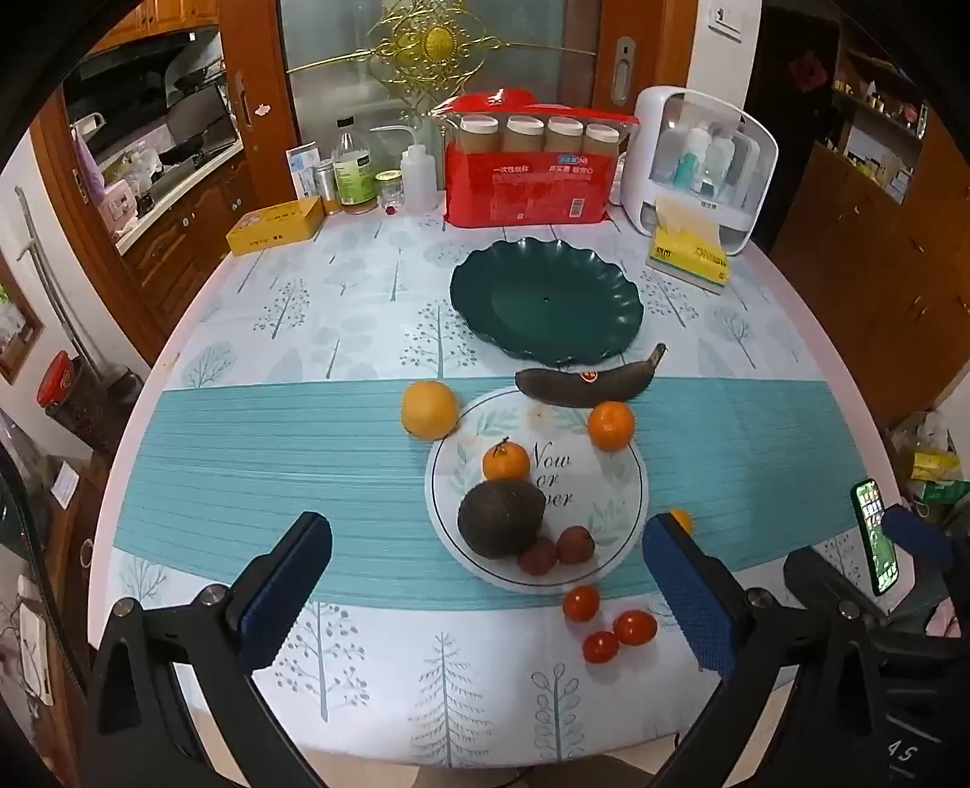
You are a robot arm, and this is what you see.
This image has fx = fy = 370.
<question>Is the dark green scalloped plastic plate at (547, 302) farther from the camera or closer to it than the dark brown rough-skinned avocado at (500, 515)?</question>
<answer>farther</answer>
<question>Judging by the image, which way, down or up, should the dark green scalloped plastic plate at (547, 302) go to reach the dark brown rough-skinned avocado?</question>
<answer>down</answer>
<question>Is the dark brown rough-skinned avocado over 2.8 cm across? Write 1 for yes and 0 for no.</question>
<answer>1</answer>
